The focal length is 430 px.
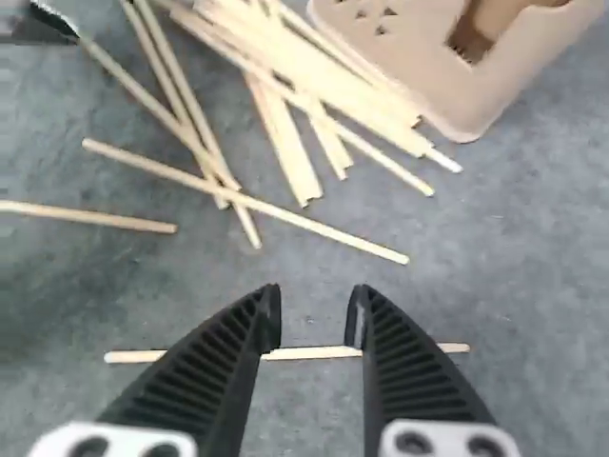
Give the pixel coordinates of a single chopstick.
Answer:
(285, 353)

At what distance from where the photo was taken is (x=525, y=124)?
0.289 meters

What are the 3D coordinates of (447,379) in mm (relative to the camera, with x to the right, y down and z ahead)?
(29, 33, 93)

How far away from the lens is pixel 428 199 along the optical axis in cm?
26.6

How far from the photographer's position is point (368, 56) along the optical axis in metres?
0.275

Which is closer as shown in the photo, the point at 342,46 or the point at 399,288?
the point at 399,288

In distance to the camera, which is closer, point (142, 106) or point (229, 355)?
point (229, 355)

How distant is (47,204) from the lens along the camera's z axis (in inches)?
9.38

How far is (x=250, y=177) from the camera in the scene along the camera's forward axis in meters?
0.256

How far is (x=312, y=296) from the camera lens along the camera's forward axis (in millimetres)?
242

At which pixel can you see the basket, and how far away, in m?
(458, 48), 0.226 m

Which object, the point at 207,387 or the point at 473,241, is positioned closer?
the point at 207,387

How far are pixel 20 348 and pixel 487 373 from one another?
0.815 feet

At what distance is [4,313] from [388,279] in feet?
0.676

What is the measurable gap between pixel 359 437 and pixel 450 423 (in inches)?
6.37

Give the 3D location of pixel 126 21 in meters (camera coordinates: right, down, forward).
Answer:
(-0.119, -0.132, 0.273)

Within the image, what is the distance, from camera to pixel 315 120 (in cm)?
26.8

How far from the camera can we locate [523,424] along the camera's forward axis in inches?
9.30

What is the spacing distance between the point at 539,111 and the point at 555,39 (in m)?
0.116
